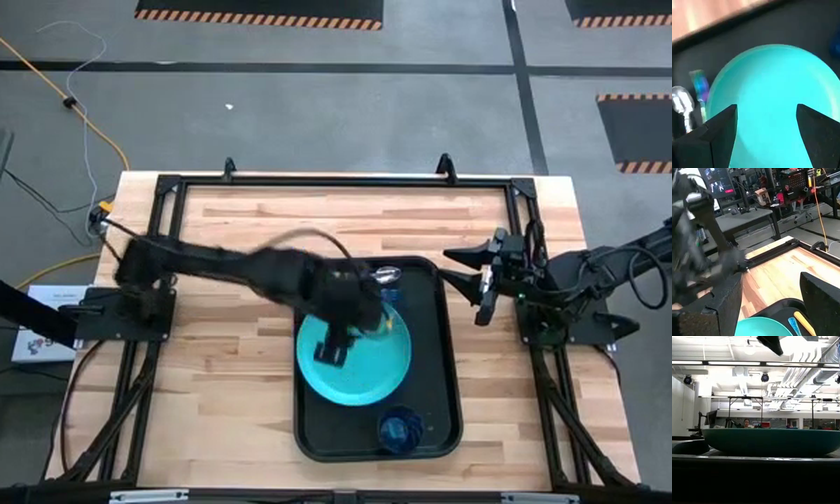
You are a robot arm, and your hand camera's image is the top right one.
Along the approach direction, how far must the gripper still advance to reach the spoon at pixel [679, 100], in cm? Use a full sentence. The along-axis distance from the fingertips to the spoon at pixel [679, 100] works out to 19.3 centimeters.
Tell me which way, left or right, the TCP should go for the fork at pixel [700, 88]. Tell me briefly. The fork at pixel [700, 88] lies to the gripper's left.
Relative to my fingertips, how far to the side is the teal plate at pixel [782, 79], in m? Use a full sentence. Seen from the wrist camera, the teal plate at pixel [782, 79] is offset from the fingertips by 0.041 meters to the right.
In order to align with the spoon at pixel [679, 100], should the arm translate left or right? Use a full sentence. To grasp the spoon at pixel [679, 100], the jaws have to slide left.
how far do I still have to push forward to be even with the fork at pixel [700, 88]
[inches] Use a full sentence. The forward offset of the fork at pixel [700, 88] from the gripper's fingertips along the tool axis is 8.0 inches.
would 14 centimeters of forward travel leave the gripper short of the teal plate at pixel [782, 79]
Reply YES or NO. YES
